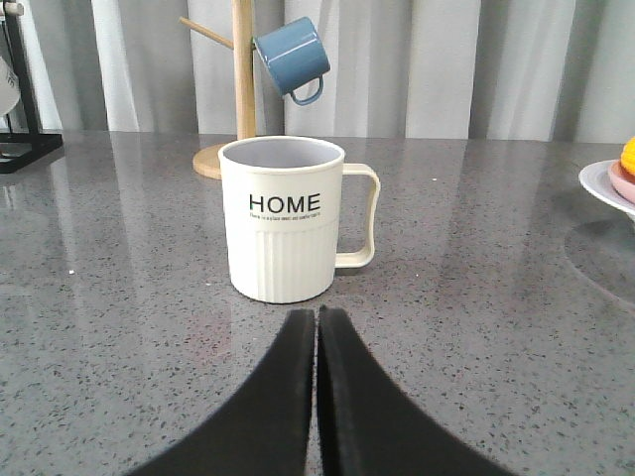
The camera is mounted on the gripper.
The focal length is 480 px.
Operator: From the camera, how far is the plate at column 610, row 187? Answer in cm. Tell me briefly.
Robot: The distance between the lens and the plate at column 610, row 187 is 45.4 cm.
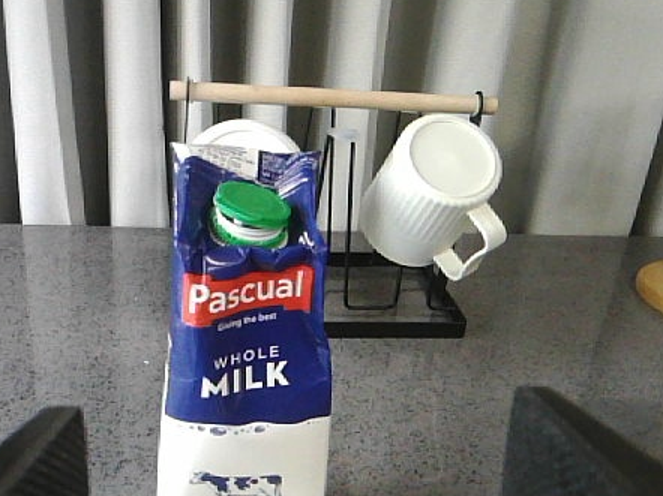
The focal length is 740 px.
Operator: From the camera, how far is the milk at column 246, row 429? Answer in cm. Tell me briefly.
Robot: The distance between the lens and the milk at column 246, row 429 is 29.3 cm.
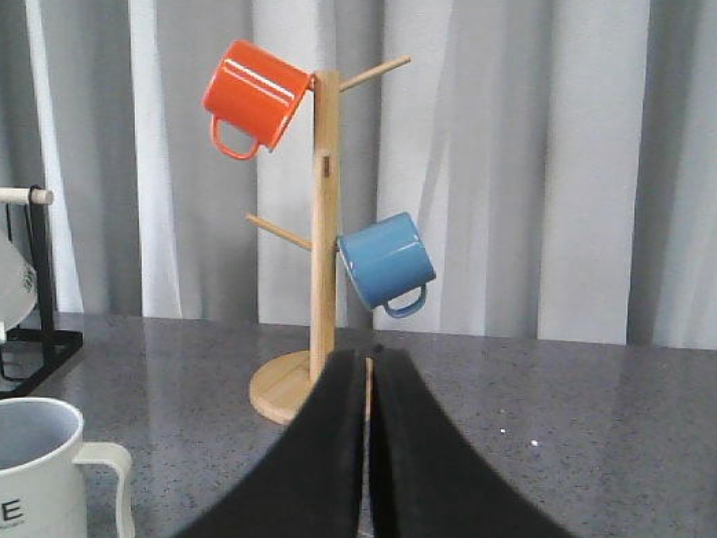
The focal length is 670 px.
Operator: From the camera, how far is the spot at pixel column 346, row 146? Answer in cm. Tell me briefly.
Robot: The distance between the lens and the spot at pixel column 346, row 146 is 72.7 cm.
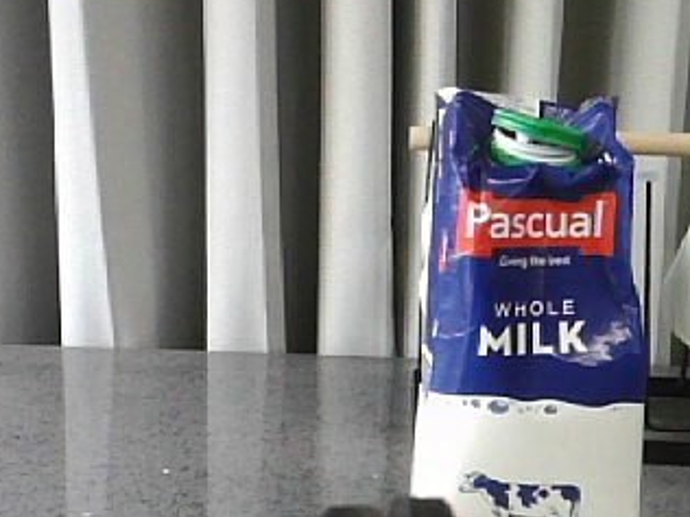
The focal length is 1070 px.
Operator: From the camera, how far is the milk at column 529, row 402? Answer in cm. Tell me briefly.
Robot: The distance between the lens and the milk at column 529, row 402 is 32.5 cm.
